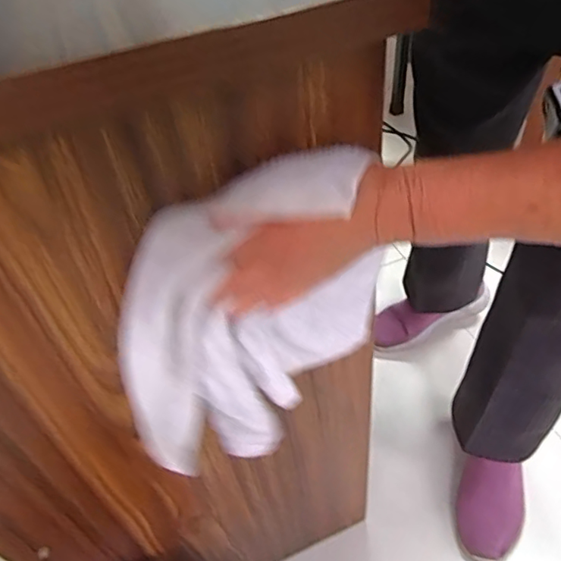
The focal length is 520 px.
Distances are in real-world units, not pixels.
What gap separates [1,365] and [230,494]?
1.100 ft

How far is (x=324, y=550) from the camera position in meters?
0.812

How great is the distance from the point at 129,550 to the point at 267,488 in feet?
0.519

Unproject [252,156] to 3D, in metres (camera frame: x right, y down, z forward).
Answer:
(-0.017, -0.074, 0.305)

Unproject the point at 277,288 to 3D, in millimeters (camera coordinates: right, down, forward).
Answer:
(-2, 5, 352)

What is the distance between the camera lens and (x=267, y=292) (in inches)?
13.89

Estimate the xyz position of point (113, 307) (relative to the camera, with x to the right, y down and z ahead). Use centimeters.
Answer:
(-10.7, 1.7, 33.6)

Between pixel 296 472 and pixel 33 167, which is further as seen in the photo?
pixel 296 472

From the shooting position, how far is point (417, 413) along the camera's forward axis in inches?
36.89

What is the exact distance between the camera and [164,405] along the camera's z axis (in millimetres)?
341

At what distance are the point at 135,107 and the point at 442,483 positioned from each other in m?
0.805

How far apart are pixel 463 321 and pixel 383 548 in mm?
472

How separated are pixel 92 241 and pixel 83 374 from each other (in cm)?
11.1

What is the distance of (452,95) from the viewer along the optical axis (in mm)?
549

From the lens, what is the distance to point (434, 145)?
58.7 centimetres

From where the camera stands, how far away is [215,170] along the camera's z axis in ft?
0.982

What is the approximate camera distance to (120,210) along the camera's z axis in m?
0.295

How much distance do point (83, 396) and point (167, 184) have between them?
0.183 meters

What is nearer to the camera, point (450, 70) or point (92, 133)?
point (92, 133)

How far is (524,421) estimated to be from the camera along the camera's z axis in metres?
0.682

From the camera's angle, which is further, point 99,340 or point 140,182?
point 99,340

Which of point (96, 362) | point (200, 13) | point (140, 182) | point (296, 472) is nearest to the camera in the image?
point (140, 182)

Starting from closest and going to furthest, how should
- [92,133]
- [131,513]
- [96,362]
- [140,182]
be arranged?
1. [92,133]
2. [140,182]
3. [96,362]
4. [131,513]
